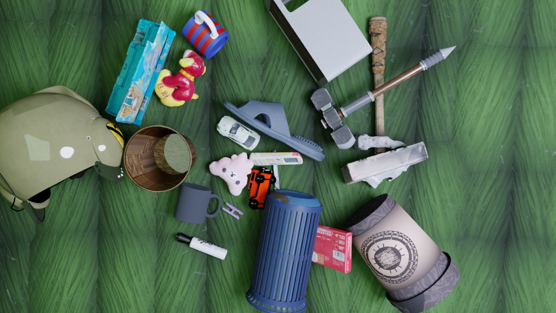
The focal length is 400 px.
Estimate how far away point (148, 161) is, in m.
0.794
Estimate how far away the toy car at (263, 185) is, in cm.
93.2
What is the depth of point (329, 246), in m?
0.907
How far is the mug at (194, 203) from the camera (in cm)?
92.6
